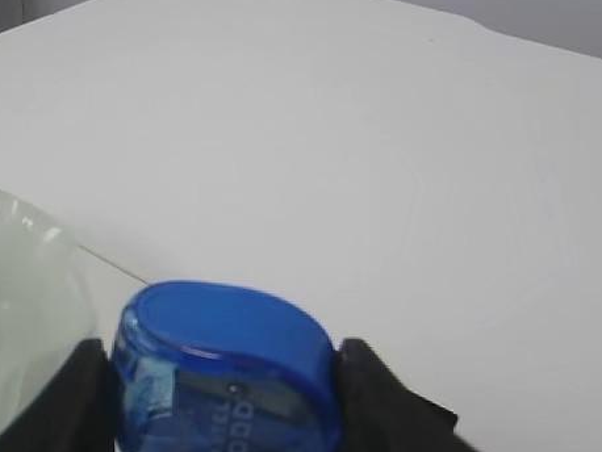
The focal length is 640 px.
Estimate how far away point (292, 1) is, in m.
0.861
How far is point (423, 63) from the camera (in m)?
0.713
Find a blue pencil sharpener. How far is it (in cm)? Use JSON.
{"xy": [229, 409], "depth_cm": 10.6}
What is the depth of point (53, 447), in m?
0.080
